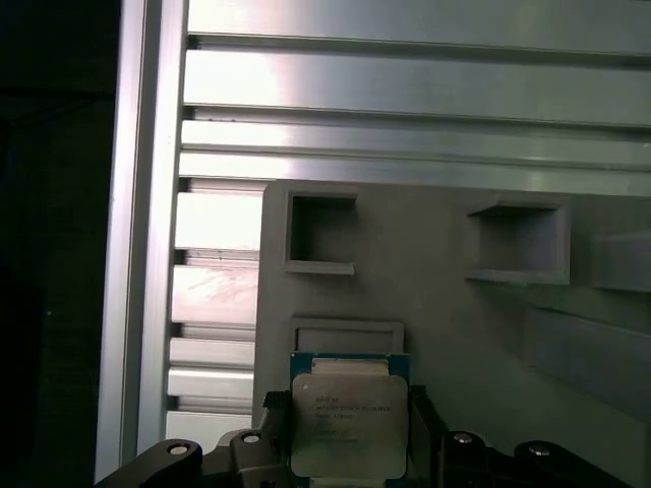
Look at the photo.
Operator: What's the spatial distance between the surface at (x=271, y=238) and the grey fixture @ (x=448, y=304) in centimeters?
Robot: approx. 10.0 cm
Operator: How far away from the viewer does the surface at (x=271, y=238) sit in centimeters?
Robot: approx. 21.4 cm
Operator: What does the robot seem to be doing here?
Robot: It seems to be picking up a part from a grey fixture or placing it there.
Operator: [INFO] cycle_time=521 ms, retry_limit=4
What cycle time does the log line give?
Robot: 521 ms
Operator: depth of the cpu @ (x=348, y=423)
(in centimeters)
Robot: approx. 14.7 cm
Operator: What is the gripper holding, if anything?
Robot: A computer processor chip
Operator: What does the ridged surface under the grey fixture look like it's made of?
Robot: It looks like it's made of shiny metal, perhaps aluminium.
